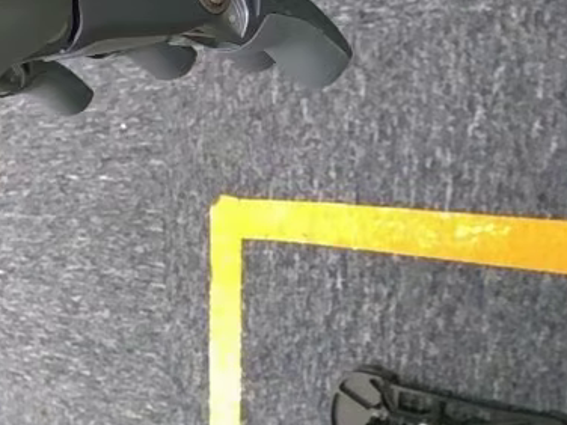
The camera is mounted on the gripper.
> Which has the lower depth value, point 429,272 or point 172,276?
Point 429,272.
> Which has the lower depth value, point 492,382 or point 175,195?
Point 492,382.
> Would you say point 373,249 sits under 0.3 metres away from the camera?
No.
